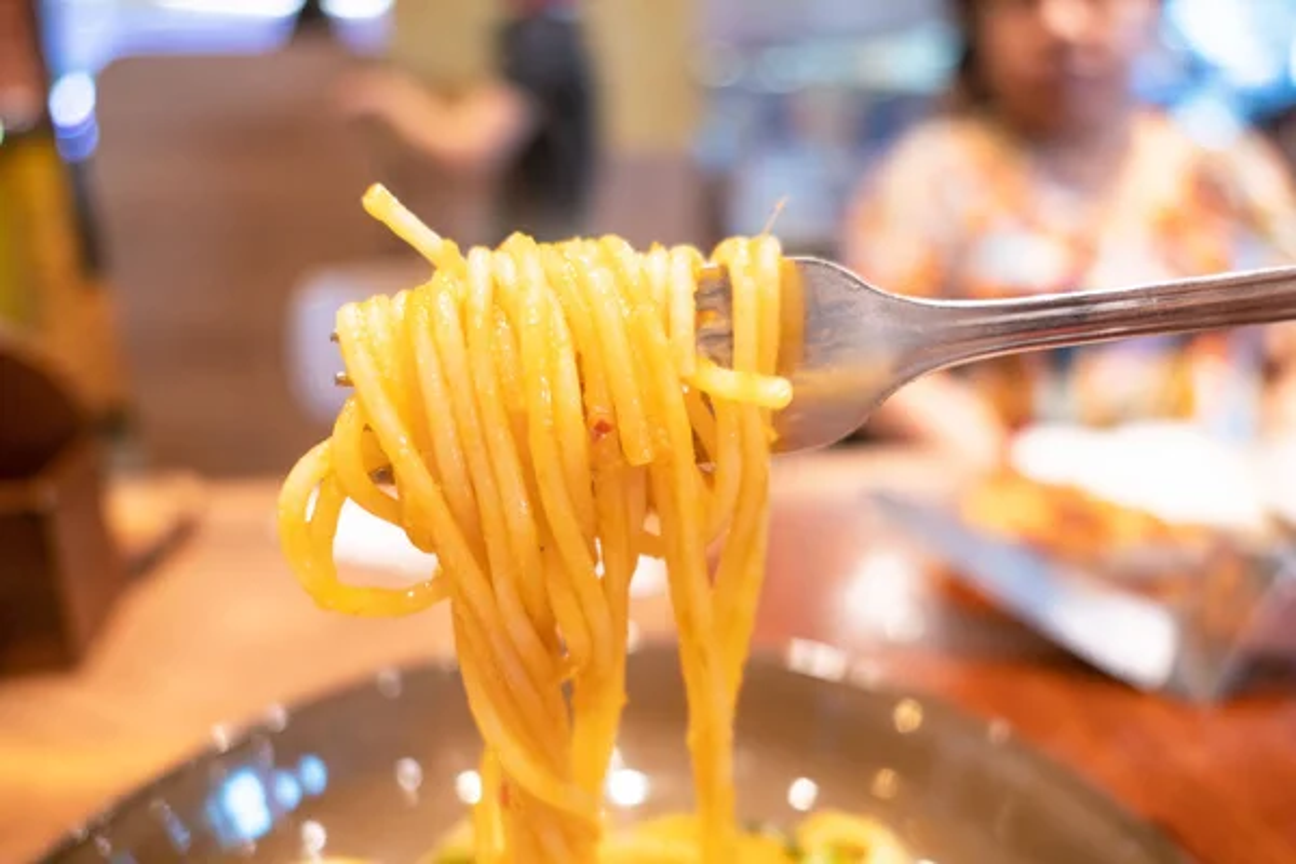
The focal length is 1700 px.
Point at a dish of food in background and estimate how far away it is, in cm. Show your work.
Location: (1126, 502)
Opposite edges: (964, 491), (1273, 515)
Size in the image = √((1273 − 964)² + (515 − 491)²) = 310 px
True size ≈ 20.0 cm
Depth = focal length × true size / size in the image = 1700 × 20.0 / 310 = 109.7 cm
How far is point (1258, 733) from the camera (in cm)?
93.2
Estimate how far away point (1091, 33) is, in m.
1.408
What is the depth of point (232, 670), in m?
1.007
